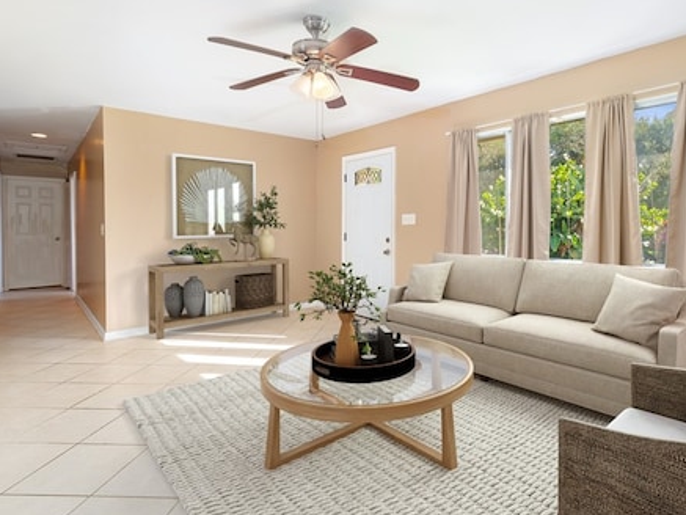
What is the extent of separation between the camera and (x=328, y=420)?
179 cm

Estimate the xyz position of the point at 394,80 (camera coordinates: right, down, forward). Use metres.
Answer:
(0.34, -1.11, 2.53)

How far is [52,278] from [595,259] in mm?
9226

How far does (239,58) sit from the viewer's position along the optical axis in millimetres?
3216

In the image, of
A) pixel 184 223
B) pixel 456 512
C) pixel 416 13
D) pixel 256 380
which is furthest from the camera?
pixel 184 223

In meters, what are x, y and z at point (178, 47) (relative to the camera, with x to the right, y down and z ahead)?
(-1.15, -1.50, 3.07)

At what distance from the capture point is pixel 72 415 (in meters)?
2.89

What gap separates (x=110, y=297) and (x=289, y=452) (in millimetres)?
3326

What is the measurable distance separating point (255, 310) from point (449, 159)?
291cm

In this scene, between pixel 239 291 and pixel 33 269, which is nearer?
pixel 239 291

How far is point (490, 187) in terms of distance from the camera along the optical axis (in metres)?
3.94

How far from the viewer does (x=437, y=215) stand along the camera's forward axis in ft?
14.5

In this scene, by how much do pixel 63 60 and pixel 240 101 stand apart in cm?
142

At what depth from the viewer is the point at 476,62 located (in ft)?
10.1

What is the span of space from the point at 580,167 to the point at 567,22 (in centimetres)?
125

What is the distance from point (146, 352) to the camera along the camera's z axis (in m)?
4.22

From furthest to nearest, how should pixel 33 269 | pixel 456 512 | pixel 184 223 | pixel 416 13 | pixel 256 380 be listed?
pixel 33 269 > pixel 184 223 > pixel 256 380 > pixel 416 13 > pixel 456 512

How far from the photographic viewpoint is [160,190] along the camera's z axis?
496cm

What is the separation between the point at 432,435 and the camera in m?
2.32

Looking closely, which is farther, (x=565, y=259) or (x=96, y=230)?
(x=96, y=230)

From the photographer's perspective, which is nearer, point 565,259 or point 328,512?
point 328,512

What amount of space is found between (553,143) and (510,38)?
1119 mm

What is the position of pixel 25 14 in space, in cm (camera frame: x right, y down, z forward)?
(-186, -146, 268)
